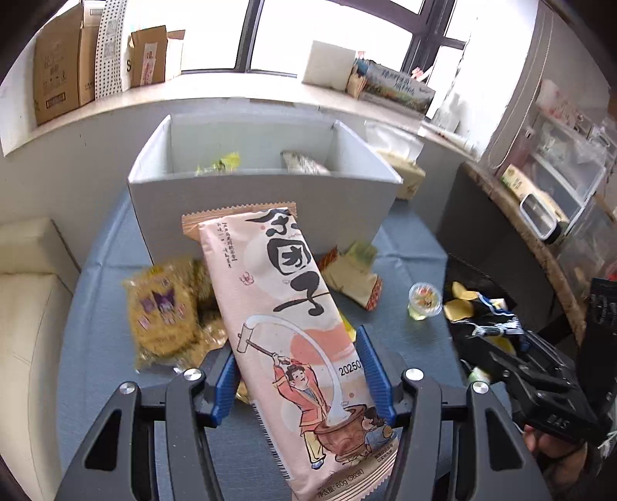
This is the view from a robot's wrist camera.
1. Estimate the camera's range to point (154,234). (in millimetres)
206 millimetres
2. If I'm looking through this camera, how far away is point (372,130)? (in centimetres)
38.5 centimetres
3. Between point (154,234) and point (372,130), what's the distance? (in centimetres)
40.6 centimetres
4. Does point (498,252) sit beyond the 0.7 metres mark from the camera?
Yes
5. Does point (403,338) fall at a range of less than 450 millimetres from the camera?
Yes
